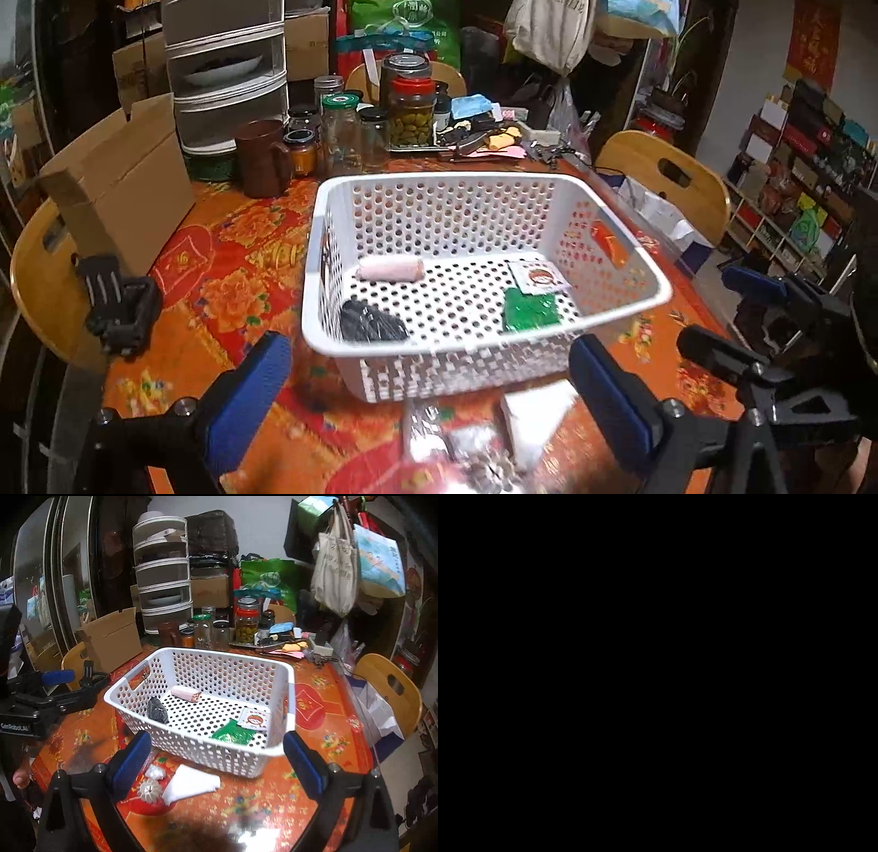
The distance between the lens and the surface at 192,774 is 0.241 m.
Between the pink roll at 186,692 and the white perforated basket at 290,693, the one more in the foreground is the white perforated basket.
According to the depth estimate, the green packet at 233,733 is 0.308 m from the camera.
